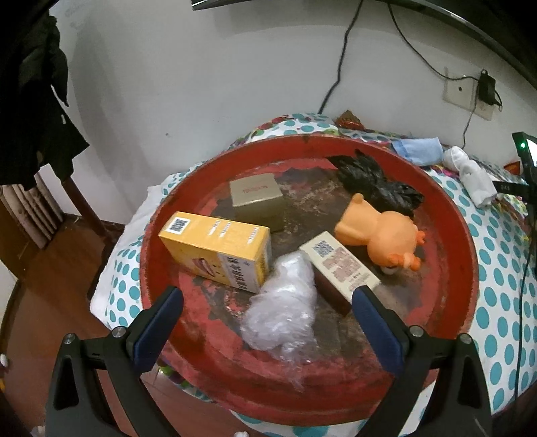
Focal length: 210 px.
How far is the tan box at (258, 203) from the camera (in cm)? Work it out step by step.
Real size ≈ 4.8 cm
Edges: (232, 204), (286, 202)
Apparent size = sqrt((286 - 232)^2 + (204 - 202)^2) = 54 px
Distance from the camera = focal length * real size / apparent size = 210 * 4.8 / 54 = 18.7 cm
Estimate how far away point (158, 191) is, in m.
0.56
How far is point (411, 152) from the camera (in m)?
0.27
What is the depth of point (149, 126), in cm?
52.4
